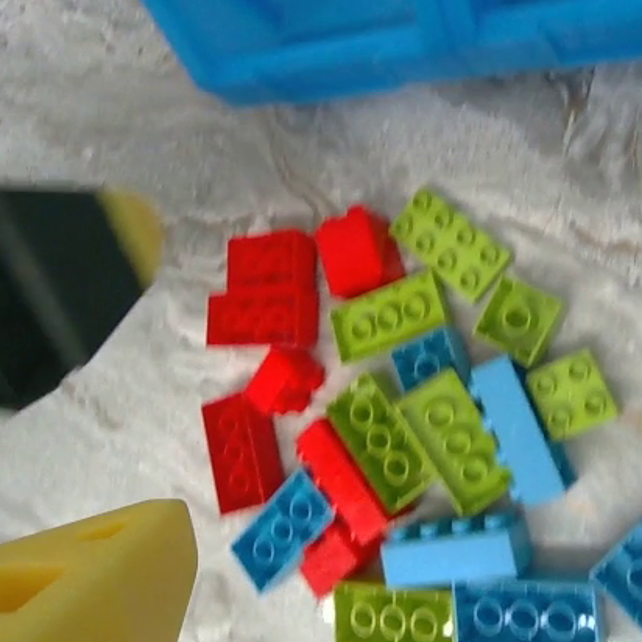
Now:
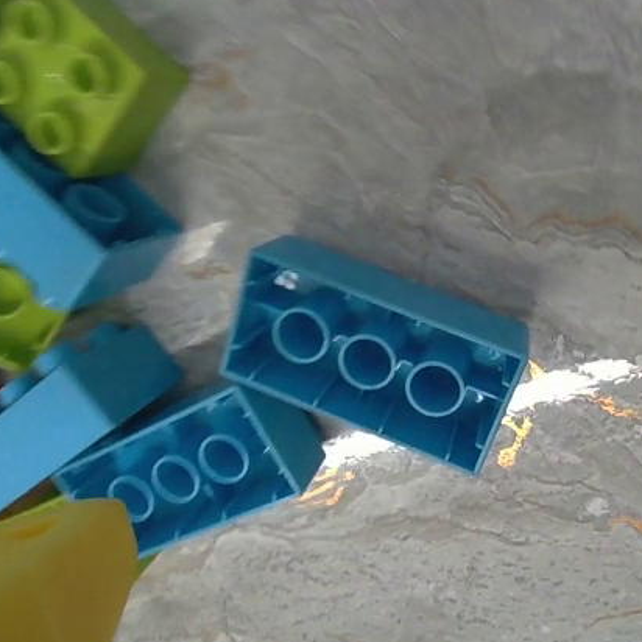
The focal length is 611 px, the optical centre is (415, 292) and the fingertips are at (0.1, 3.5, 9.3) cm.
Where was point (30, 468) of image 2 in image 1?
[447, 570]
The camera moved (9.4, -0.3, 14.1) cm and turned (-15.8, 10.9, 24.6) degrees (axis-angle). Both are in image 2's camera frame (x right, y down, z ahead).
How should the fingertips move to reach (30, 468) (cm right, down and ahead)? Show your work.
Same point in image 1: (447, 570)
Lens distortion: small
Corrected for the turn = (447, 570) rotated by (15.8, -10.9, -24.6) degrees = (405, 377)
Disparity in x = 405 - 30 = 375 px
Pixels from centre = 405 - 415 = -10 px
Depth = (focal length * move right - pixels from centre * move ahead) / disparity = (611 * 9.4 - (-10) * 14.1) / 375 = (5743.4 - (-141)) / 375 = 5884.4 / 375 = 15.7 cm
Right of the camera = (x - centre x) * depth / focal length = (30 - 415) * 15.7 / 611 = -9.9 cm
Down from the camera = (y - centre y) * depth / focal length = (468 - 292) * 15.7 / 611 = 4.5 cm
Offset = (right, down, depth) - fingertips = (-9.9, 4.5, 15.7) - (0.1, 3.5, 9.3) = (-10.0, 1.0, 6.4) cm
If I closed now, would that point be between the fingertips? no
